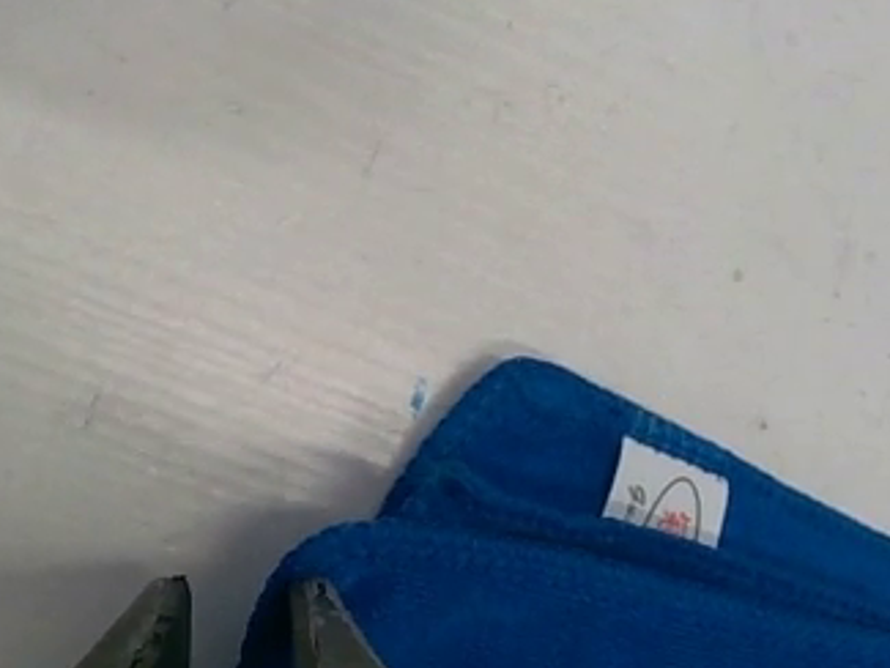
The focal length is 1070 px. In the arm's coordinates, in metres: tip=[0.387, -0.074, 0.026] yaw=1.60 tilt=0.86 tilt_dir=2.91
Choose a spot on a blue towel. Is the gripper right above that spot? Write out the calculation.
Blue towel: at (811, 661)
Where the gripper would land: (222, 583)
Offset right in the image ≈ 0.107 m
Offset up in the image ≈ -0.019 m
Image right, in the arm's axes = (cos(yaw), sin(yaw)) = (cos(1.60), sin(1.60)) = (-0.029, 1.000)
Image up, in the arm's axes = (-sin(yaw), cos(yaw)) = (-1.000, -0.029)
Move = offset right × image right + offset up × image up = 0.107 × (-0.029, 1.000) + (-0.019) × (-1.000, -0.029) = (0.016, 0.108) m
Target = tip + move = (0.387, -0.074) + (0.016, 0.108) = (0.403, 0.034) m
Distance to move = √(0.016² + 0.108²) = 0.109 m
Lined up (within 0.02 m)? 0.109 ≥ 0.02, so no
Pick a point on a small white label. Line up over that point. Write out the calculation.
Small white label: at (658, 494)
Where the gripper would land: (222, 583)
Offset right in the image ≈ 0.074 m
Offset up in the image ≈ 0.012 m
Image right, in the arm's axes = (cos(yaw), sin(yaw)) = (cos(1.60), sin(1.60)) = (-0.029, 1.000)
Image up, in the arm's axes = (-sin(yaw), cos(yaw)) = (-1.000, -0.029)
Move = offset right × image right + offset up × image up = 0.074 × (-0.029, 1.000) + 0.012 × (-1.000, -0.029) = (-0.014, 0.074) m
Target = tip + move = (0.387, -0.074) + (-0.014, 0.074) = (0.373, 0.000) m
Distance to move = √((-0.014)² + 0.074²) = 0.075 m
Lined up to begin with (within 0.02 m)? 0.075 ≥ 0.02, so no
